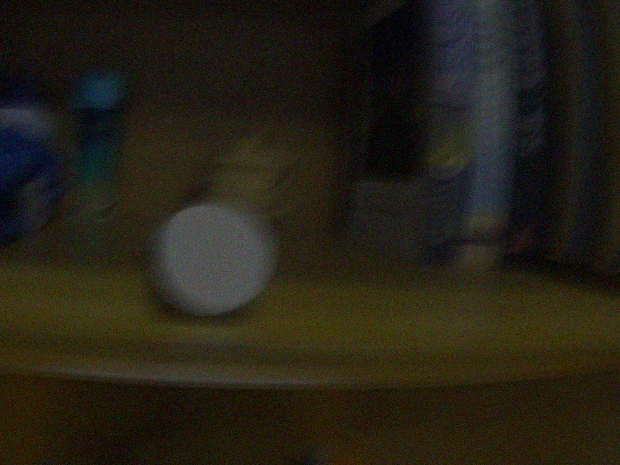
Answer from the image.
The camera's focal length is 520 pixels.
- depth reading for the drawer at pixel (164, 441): 138 millimetres
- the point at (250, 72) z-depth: 515 millimetres
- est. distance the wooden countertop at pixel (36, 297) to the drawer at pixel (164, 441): 81 millimetres
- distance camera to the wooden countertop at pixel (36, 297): 172 millimetres
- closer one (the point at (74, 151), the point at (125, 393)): the point at (125, 393)
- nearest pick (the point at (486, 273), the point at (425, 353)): the point at (425, 353)
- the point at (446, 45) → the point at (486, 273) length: 183 millimetres
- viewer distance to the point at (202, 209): 177 millimetres
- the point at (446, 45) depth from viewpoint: 352 millimetres
